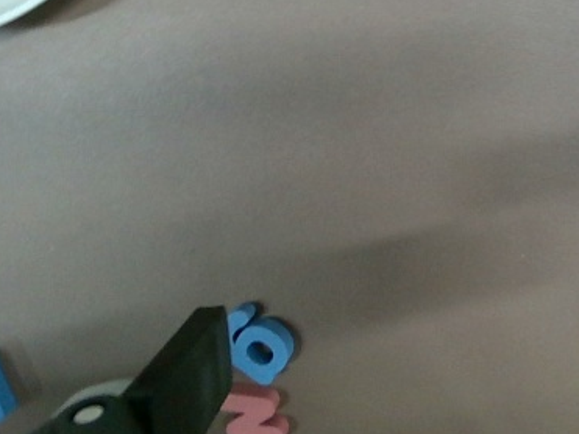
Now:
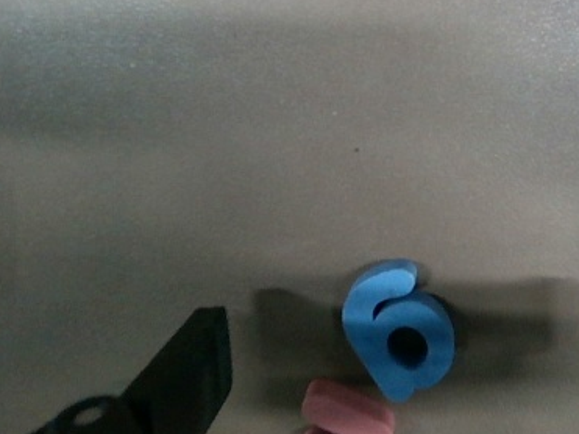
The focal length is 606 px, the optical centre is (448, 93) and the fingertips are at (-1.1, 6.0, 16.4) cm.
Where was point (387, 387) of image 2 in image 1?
[257, 377]
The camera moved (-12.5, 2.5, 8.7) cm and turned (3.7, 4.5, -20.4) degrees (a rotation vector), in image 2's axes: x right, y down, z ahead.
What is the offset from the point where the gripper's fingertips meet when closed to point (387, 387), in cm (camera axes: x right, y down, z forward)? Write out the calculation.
Same point in image 1: (257, 377)
Lens distortion: small
Without the rotation = (257, 377) rotated by (-3.7, -4.5, 20.4) degrees = (96, 337)
Disparity in x = 96 - 387 = -291 px
Pixels from centre = 96 - 448 = -352 px
Depth = (focal length * move right - pixels from centre * move ahead) / disparity = (606 * (-12.5) - (-352) * 8.7) / (-291) = (-7575 - (-3062.4)) / (-291) = -4512.6 / (-291) = 15.5 cm
Right of the camera = (x - centre x) * depth / focal length = (387 - 448) * 15.5 / 606 = -1.6 cm
Down from the camera = (y - centre y) * depth / focal length = (387 - 93) * 15.5 / 606 = 7.5 cm
From the fingertips = (right, down, depth) - fingertips = (-1.6, 7.5, 15.5) - (-1.1, 6.0, 16.4) = (-0.5, 1.5, -0.9) cm
Between the fingers? maybe
